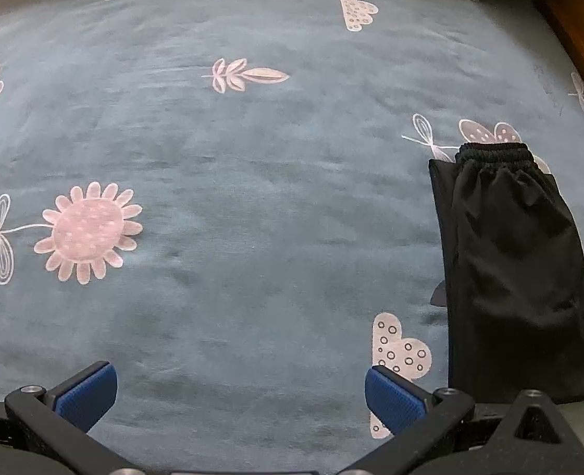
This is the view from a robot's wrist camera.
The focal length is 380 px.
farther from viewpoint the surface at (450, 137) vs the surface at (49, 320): The surface at (450, 137)
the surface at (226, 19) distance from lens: 59.4 centimeters
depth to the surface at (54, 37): 57.5 centimeters
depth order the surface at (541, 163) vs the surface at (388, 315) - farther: The surface at (541, 163)
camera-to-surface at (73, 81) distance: 52.3 centimeters
